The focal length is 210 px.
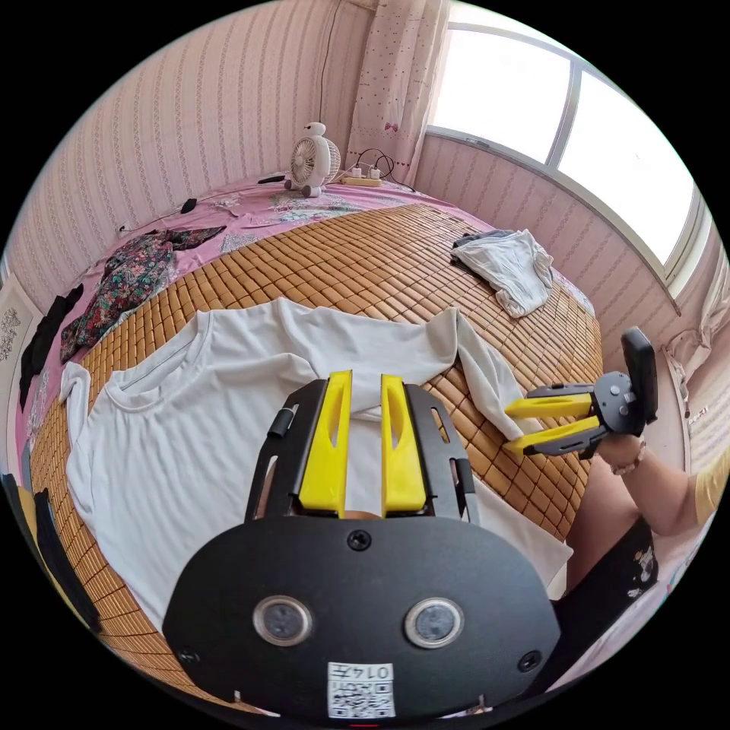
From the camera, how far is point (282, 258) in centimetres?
44.6

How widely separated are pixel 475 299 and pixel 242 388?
19.14 inches

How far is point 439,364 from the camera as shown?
32.4 centimetres

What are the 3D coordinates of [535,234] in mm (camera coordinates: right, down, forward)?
(1156, -949, 1017)

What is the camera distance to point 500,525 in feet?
0.669

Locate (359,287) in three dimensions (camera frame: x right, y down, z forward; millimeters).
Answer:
(-18, -171, 410)

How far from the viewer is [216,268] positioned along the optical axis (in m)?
0.418

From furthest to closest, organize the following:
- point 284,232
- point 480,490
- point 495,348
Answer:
point 284,232, point 495,348, point 480,490

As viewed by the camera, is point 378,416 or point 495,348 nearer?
point 378,416

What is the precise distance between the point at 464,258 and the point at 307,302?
1.450ft

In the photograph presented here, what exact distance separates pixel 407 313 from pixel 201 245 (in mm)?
665

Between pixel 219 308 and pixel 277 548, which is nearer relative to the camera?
pixel 277 548

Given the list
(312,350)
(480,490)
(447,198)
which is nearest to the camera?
(480,490)

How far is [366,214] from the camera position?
2.109 feet

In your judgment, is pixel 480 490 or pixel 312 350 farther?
pixel 312 350

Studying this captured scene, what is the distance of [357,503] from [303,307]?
1.013 feet

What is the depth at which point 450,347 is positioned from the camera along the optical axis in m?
0.334

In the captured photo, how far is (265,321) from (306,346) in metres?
0.098

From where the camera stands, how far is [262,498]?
6.0 centimetres

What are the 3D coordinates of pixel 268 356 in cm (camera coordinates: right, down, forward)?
(-14.8, -2.4, 29.6)

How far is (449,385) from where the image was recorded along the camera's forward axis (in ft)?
1.010

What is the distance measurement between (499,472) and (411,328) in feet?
0.874

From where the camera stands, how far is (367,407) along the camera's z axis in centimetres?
27.2
